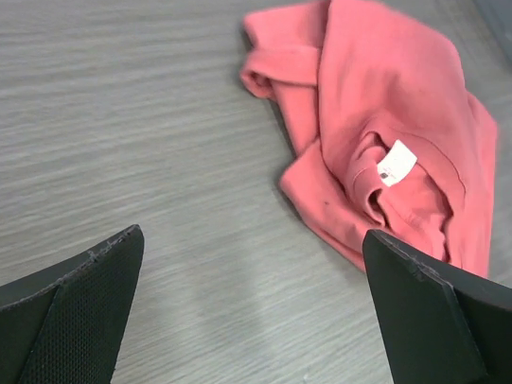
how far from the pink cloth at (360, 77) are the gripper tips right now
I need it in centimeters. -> 20
